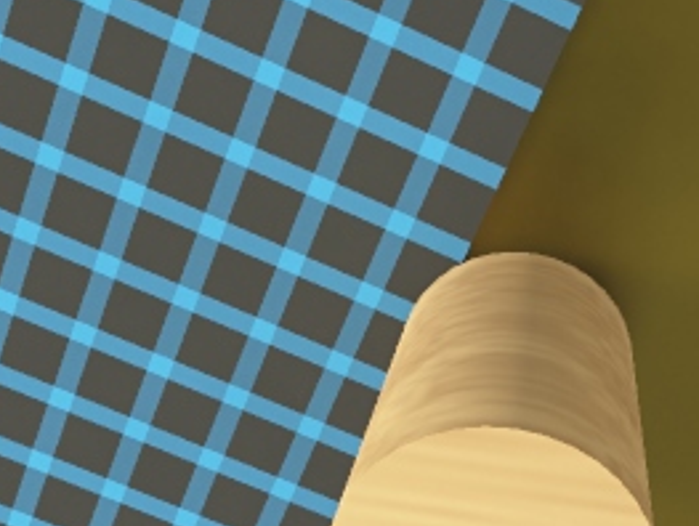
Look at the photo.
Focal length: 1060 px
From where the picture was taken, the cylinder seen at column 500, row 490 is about 16.6 centimetres away.
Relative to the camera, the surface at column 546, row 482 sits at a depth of 16.4 centimetres.
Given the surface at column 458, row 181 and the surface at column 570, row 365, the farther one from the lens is the surface at column 458, row 181.
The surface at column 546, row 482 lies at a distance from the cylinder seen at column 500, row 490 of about 0.7 centimetres.
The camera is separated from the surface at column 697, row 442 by 24.6 centimetres.
